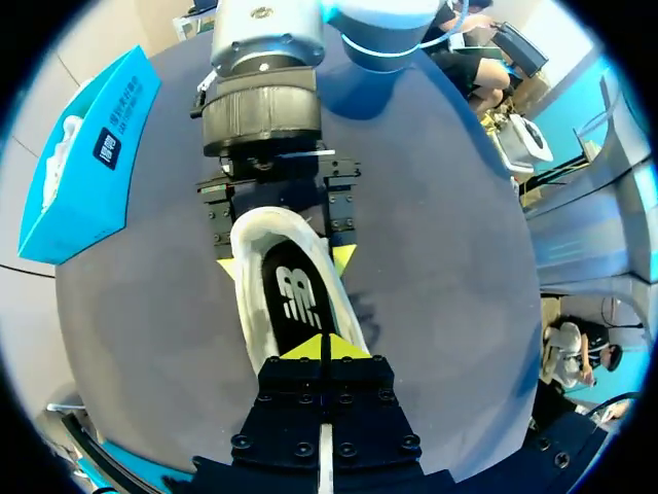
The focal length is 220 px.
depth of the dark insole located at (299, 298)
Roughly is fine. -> 18 centimeters
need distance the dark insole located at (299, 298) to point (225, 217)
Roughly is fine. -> 9 centimeters
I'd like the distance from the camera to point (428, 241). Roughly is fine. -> 24 centimeters
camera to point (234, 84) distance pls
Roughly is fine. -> 9 centimeters
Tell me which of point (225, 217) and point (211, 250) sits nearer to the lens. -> Point (225, 217)
